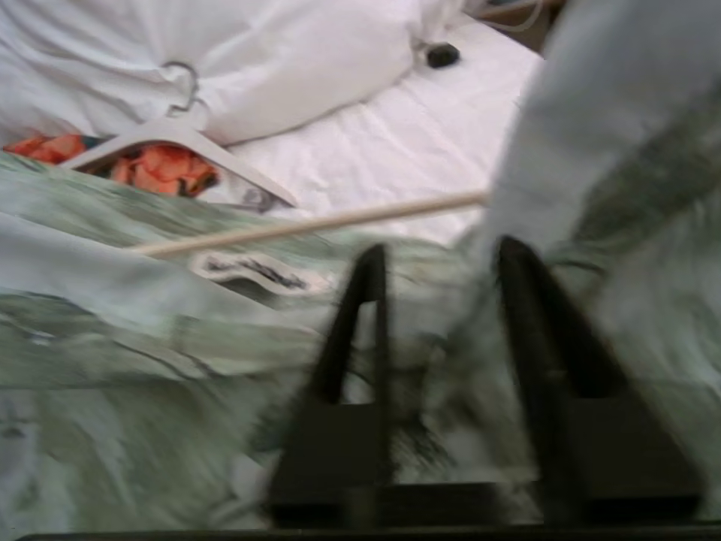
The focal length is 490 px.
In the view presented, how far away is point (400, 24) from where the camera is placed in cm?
84.9

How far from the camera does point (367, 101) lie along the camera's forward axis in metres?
0.881

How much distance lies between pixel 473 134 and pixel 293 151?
28.6 cm

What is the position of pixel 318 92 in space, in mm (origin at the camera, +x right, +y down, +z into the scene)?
(-70, -295, 822)

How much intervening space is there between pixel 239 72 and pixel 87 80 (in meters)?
0.235

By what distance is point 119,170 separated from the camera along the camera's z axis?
0.757 m

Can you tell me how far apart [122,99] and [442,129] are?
49.3 centimetres

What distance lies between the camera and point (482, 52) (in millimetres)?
944

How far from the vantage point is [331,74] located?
2.678 feet

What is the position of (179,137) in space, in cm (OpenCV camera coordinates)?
(-26.7, -19.7, 74.7)

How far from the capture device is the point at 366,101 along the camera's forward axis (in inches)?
34.70

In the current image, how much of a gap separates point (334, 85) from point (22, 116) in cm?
50.7

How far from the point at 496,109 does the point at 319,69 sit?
0.293 metres

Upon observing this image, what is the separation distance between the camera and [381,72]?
87.4 cm

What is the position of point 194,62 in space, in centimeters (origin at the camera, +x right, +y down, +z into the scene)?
(-25.3, -31.9, 77.2)

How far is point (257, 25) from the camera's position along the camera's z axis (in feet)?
2.470

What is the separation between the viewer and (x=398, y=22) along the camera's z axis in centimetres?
84.6

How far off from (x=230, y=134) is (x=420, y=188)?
1.092ft
